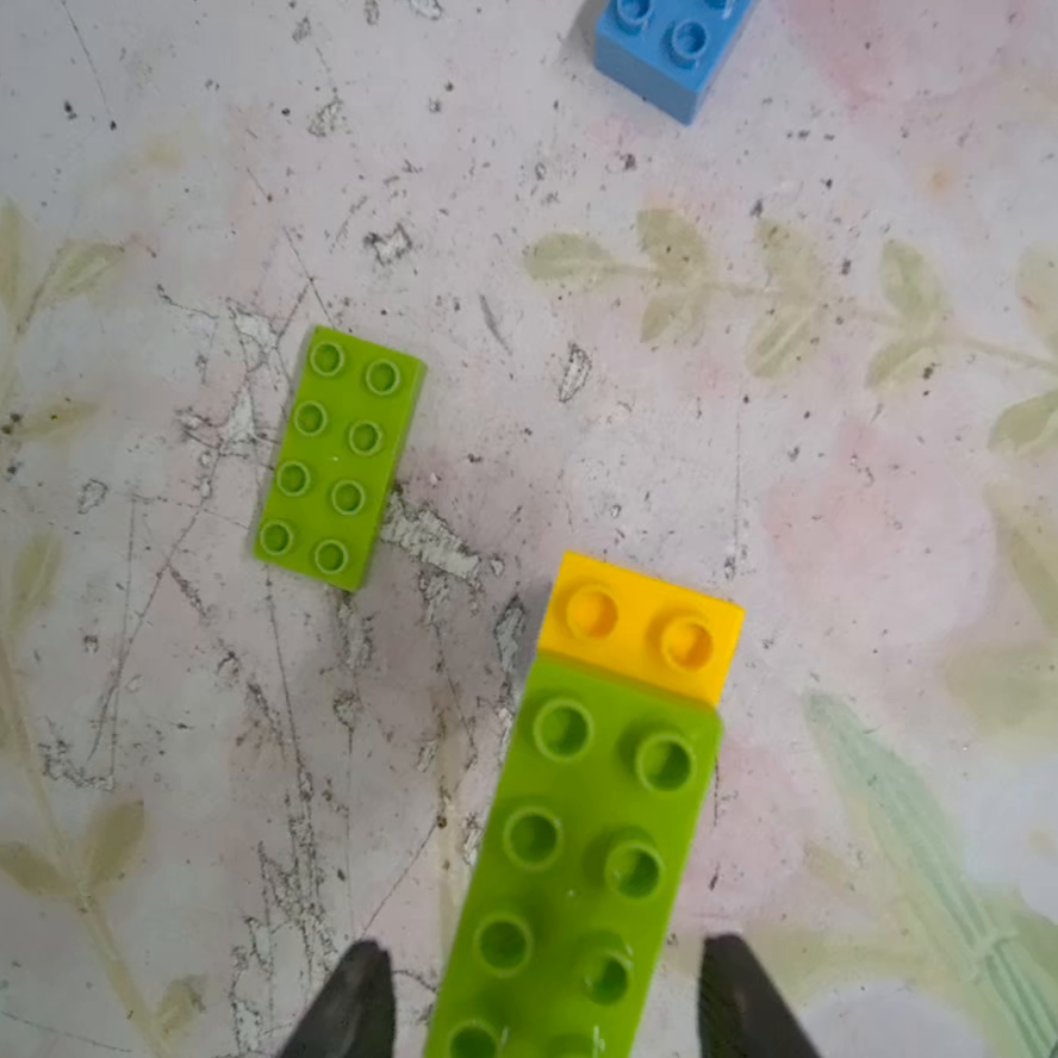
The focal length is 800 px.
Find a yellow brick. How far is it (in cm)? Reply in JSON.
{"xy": [629, 624], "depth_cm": 13.2}
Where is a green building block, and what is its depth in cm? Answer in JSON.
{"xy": [605, 773], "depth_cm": 11.5}
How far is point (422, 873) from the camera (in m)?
0.237
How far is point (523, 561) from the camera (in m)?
0.231
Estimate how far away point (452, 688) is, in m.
0.234
